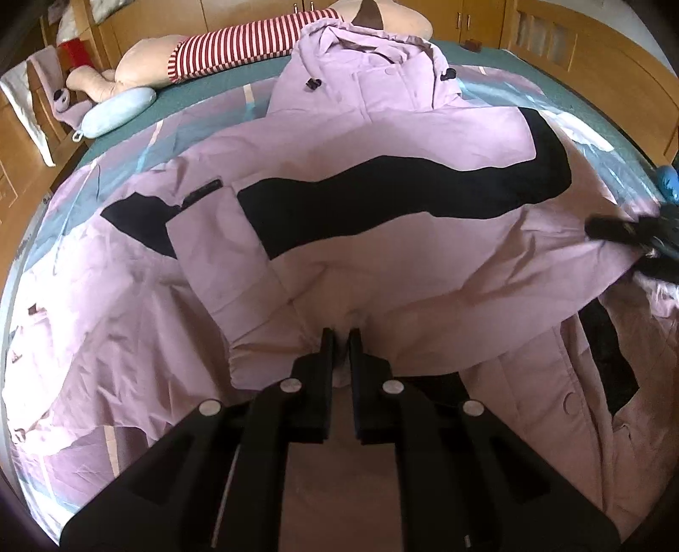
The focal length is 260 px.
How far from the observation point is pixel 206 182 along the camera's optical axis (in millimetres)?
203

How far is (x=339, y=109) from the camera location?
24.7 centimetres

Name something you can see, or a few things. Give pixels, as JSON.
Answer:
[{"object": "patterned bedspread", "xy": [129, 144]}]

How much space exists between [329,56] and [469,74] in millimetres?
368

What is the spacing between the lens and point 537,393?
0.108 meters

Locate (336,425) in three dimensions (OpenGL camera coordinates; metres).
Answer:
(-0.002, -0.073, -0.109)

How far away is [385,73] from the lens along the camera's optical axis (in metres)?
0.258

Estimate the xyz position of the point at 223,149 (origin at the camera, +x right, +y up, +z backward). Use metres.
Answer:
(-0.118, 0.125, -0.227)

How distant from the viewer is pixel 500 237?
150 millimetres

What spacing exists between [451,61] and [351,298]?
81.7 centimetres

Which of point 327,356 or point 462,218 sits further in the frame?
point 462,218

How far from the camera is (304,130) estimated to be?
235 mm

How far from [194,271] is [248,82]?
560mm

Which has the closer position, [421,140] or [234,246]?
[234,246]

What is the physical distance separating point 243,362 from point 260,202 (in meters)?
0.089

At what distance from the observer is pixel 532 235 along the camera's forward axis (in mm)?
151

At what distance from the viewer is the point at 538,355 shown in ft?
0.398

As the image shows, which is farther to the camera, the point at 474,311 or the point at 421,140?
the point at 421,140
